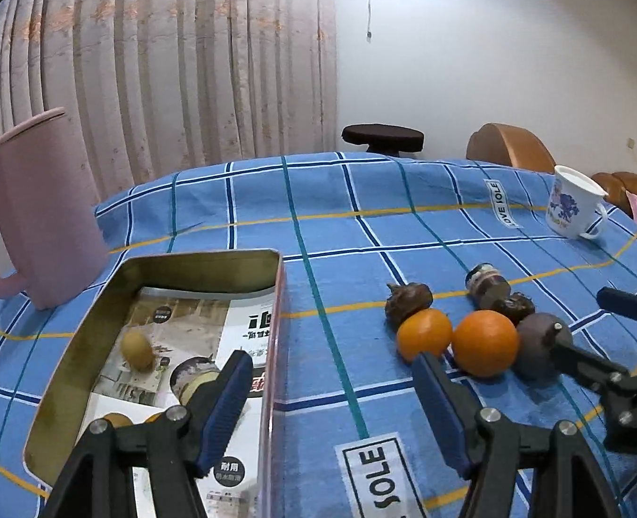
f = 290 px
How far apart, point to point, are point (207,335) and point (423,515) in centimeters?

Best guess: 19.2 centimetres.

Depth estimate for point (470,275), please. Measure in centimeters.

Approximately 23.1 centimetres.

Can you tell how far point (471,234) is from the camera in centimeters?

Its depth is about 33.1 centimetres.

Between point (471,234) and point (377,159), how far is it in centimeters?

I'd say 16.3 centimetres.

